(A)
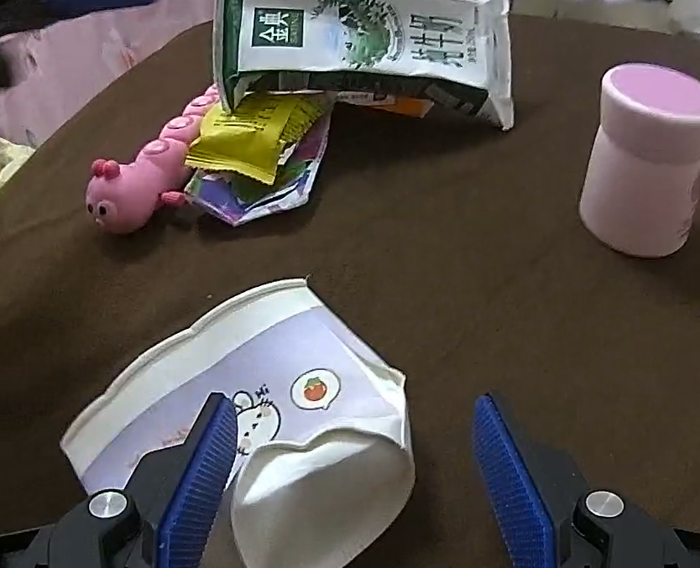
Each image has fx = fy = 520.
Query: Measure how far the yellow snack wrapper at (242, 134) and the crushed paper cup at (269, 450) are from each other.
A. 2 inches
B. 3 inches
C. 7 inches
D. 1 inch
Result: C.
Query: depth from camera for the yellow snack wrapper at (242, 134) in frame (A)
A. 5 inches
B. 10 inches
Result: B.
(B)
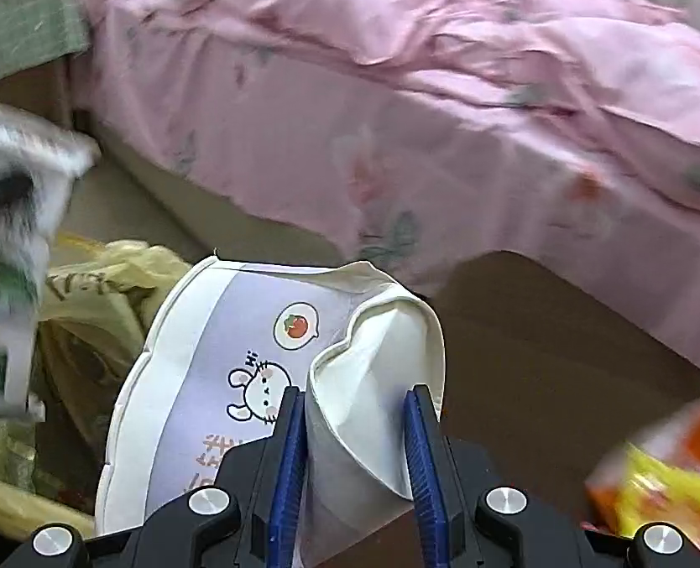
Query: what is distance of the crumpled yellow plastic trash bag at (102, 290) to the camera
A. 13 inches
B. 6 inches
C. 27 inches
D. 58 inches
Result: A.
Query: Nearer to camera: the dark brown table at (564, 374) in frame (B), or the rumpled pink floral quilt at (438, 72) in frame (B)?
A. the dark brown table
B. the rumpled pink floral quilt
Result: A.
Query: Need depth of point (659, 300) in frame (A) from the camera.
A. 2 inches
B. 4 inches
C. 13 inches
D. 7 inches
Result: D.
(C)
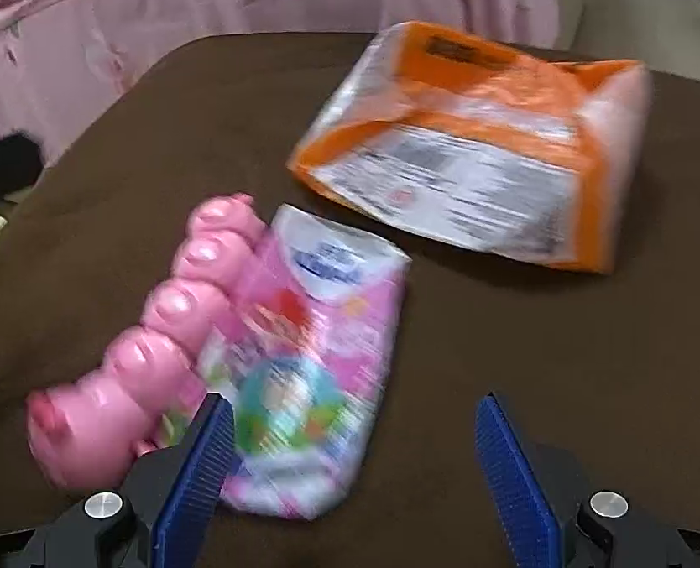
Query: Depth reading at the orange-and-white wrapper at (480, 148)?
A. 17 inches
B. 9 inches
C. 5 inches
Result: B.
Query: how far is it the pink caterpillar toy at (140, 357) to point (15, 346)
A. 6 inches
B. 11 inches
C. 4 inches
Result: C.
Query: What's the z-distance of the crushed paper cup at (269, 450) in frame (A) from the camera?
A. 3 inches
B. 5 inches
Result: B.
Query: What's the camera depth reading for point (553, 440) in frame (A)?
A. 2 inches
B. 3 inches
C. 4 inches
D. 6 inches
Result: D.
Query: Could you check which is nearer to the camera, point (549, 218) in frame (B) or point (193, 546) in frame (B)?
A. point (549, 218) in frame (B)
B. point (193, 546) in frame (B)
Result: B.
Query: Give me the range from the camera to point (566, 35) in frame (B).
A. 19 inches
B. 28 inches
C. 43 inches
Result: A.
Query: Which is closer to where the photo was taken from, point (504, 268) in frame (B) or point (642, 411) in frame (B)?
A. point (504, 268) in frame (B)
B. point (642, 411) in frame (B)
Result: B.
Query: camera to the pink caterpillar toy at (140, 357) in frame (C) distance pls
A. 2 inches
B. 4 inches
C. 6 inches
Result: C.
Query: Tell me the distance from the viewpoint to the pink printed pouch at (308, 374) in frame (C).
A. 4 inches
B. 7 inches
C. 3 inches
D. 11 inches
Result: B.
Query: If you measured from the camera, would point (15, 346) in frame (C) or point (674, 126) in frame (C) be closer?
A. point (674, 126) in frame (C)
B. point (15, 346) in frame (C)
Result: B.
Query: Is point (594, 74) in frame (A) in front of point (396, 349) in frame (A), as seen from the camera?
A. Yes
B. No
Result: B.
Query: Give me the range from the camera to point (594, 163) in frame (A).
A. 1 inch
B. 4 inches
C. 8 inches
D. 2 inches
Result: C.
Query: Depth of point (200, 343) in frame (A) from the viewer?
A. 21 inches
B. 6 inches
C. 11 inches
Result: B.
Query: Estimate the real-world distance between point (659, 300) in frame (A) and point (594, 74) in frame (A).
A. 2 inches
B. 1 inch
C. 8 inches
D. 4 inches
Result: C.
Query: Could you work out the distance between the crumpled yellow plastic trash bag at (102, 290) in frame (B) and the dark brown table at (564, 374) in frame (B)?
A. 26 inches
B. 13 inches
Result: B.
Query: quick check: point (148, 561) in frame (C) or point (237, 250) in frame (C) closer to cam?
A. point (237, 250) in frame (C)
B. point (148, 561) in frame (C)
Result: B.
